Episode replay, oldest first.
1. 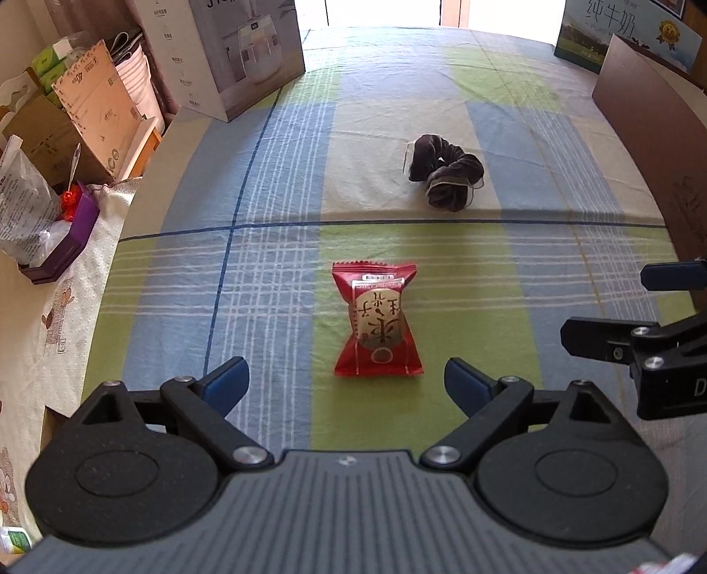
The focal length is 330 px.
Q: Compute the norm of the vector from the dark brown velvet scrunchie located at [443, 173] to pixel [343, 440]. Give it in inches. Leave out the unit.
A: 7.1
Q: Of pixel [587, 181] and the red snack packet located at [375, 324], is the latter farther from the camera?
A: no
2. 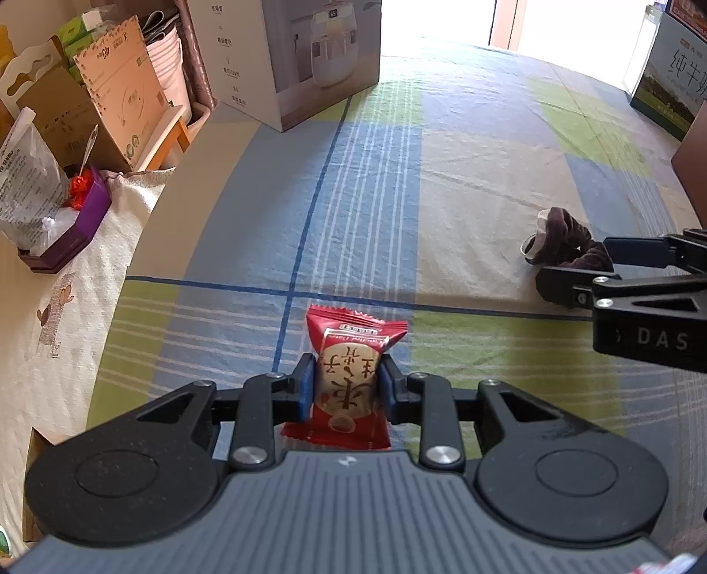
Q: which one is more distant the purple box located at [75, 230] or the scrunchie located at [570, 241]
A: purple box
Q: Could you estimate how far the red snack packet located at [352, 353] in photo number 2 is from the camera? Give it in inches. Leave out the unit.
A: 5.3
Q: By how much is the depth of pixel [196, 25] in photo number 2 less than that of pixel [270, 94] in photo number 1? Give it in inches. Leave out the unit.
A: 5.0
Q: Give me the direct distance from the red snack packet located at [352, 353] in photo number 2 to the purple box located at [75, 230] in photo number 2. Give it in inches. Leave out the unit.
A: 28.4
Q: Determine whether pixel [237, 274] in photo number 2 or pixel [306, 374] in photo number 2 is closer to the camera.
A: pixel [306, 374] in photo number 2
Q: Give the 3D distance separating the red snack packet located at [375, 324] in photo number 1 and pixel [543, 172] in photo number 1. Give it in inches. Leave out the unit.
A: 8.8
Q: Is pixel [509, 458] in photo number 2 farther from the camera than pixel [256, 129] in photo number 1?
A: no
